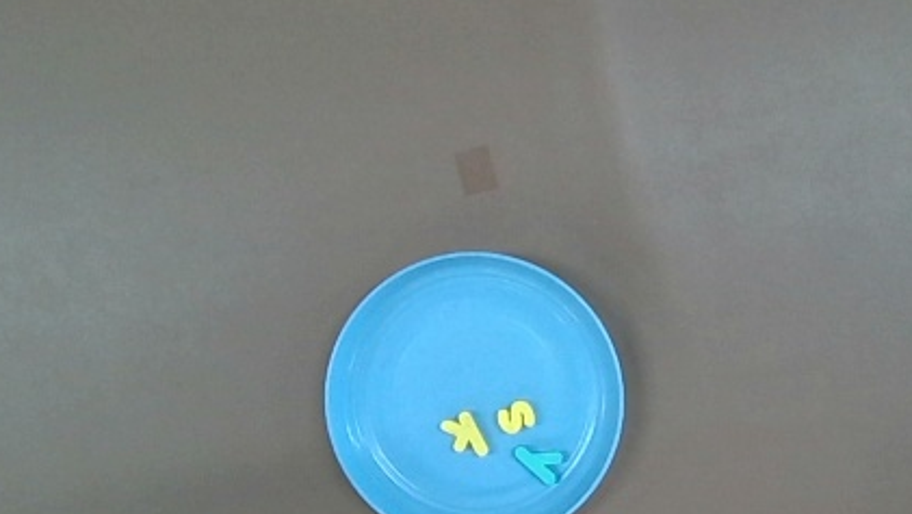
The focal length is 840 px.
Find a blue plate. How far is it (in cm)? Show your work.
Position in the image: (479, 335)
Opposite edges: (326, 400), (622, 400)
Span in pixels = 622 − 326 = 296 px
Actual span ≈ 19.7 cm
Distance from the camera = focal length × actual span ÷ span in pixels = 840 × 19.7 ÷ 296 = 55.9 cm
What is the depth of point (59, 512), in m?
0.584
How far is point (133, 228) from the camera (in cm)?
56.7
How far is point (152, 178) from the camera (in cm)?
56.4
